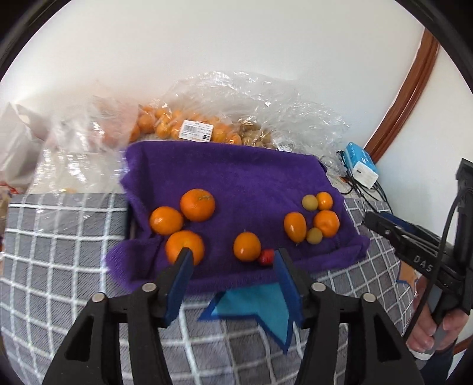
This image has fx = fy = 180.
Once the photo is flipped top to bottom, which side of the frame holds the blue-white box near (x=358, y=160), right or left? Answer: right
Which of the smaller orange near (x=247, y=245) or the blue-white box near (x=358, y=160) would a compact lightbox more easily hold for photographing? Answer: the smaller orange
